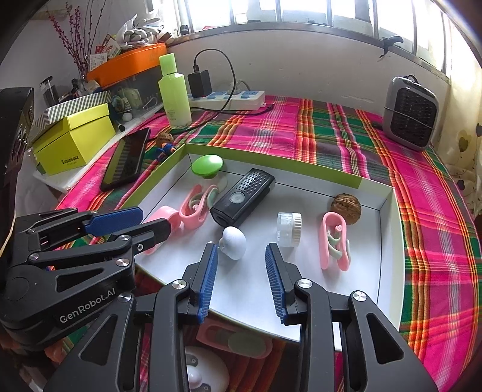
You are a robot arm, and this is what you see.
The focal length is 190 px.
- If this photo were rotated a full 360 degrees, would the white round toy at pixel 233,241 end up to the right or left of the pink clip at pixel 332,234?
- left
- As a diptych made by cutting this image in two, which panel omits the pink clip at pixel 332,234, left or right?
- left
